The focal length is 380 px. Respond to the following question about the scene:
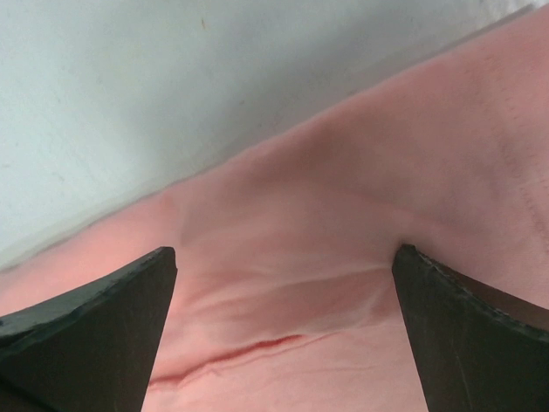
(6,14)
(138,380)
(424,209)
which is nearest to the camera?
(138,380)

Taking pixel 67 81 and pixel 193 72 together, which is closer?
pixel 193 72

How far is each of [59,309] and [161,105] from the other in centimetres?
9.7

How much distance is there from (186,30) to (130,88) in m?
0.037

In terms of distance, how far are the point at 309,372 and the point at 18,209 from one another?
184 millimetres

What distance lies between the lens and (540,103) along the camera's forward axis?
11.3cm

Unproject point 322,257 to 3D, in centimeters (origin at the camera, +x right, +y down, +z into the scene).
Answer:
(2.0, 2.1, 15.7)

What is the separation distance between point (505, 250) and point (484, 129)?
4.7 cm

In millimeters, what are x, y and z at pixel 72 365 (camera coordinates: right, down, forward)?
(-42, 33, 80)

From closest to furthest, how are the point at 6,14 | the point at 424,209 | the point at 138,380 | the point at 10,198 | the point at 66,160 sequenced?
the point at 138,380, the point at 424,209, the point at 6,14, the point at 66,160, the point at 10,198

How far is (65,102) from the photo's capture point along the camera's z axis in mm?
173

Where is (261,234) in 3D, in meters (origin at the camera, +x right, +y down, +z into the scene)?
(-0.006, 0.012, 0.162)

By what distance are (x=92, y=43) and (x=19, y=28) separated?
3.7cm

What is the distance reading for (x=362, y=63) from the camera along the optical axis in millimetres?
126

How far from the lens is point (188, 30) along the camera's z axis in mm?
140

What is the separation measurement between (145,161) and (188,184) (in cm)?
2.4

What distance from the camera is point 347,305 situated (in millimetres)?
165

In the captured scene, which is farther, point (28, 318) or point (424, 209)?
point (424, 209)

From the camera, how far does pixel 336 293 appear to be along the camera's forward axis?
16.4cm

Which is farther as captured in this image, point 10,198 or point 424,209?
point 10,198

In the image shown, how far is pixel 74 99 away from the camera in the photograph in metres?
0.170

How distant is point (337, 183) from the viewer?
0.471 ft

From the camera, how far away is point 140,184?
180mm
